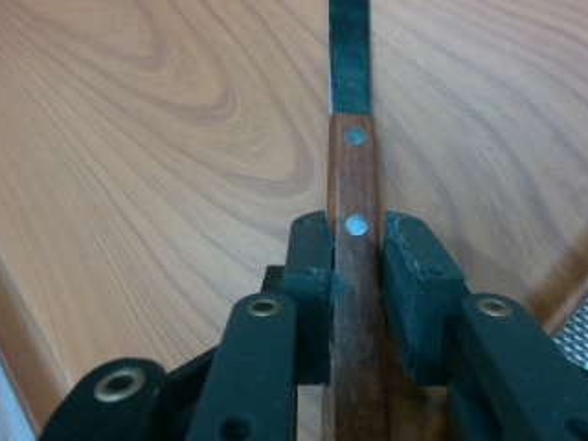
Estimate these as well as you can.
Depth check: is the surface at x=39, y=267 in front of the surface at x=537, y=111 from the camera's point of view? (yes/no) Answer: No
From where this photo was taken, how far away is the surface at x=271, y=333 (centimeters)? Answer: Approx. 6.2 centimetres
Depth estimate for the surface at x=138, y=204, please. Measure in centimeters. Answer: Approx. 16.0 centimetres
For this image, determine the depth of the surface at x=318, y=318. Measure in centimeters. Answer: Approx. 7.3 centimetres
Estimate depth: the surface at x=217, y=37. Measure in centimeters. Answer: Approx. 16.6 centimetres
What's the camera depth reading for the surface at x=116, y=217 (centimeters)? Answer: Approx. 16.3 centimetres
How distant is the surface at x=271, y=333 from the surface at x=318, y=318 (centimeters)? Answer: Approx. 1.3 centimetres
